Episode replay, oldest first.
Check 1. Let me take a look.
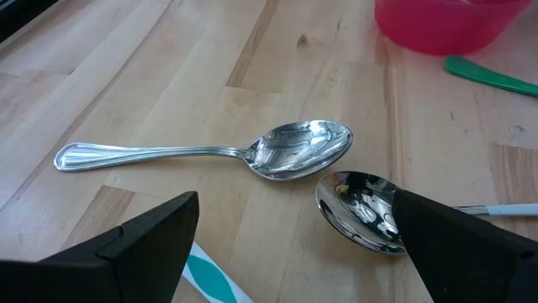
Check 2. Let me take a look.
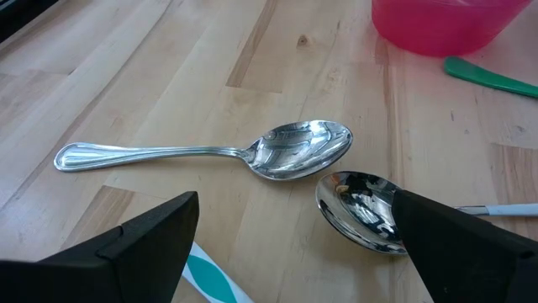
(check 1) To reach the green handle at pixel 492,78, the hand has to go right.
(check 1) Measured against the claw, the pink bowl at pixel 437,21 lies right.
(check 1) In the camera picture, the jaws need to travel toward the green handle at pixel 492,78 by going up.
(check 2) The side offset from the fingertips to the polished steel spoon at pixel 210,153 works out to forty-eight millimetres to the left.
